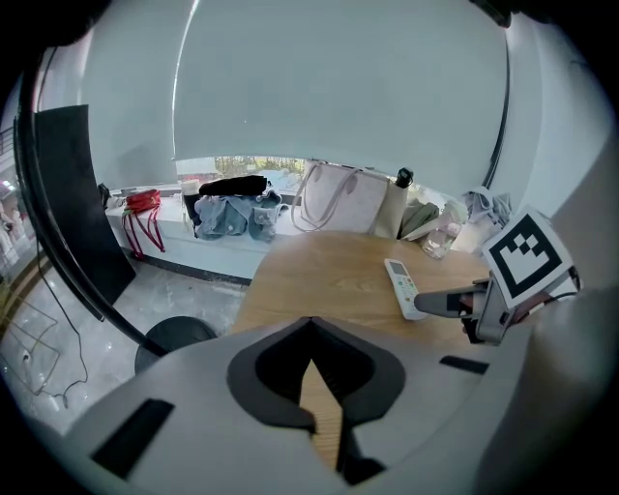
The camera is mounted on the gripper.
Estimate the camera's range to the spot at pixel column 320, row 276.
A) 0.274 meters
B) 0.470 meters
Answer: A
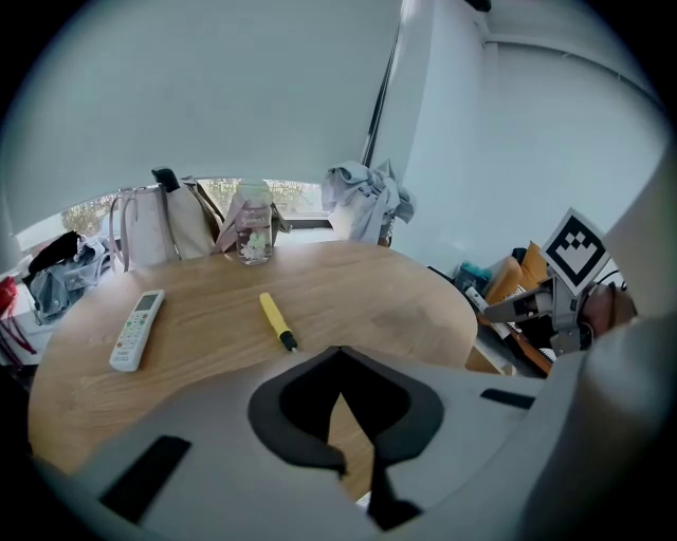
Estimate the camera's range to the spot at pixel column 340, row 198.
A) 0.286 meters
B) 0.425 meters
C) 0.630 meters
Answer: C
